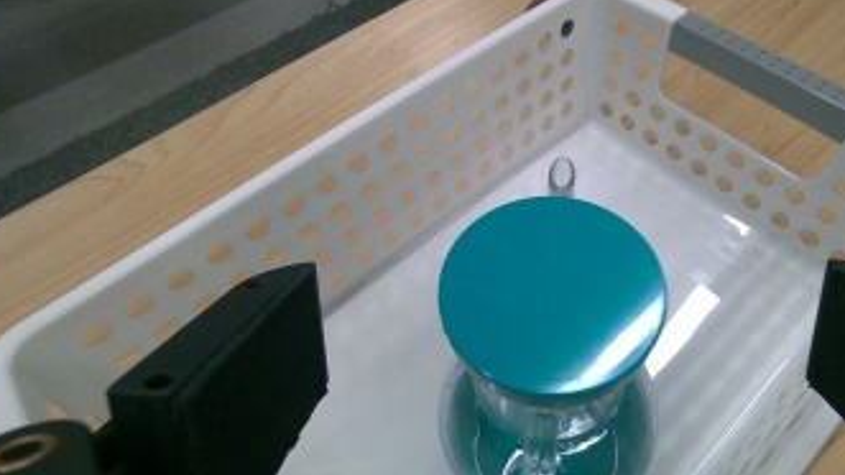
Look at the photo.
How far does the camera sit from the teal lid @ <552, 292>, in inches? 4.1 in
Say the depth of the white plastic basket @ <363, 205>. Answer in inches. 8.5 in
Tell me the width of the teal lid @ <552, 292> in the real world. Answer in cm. 4.1 cm
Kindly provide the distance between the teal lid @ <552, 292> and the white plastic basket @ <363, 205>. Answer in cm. 13.2 cm
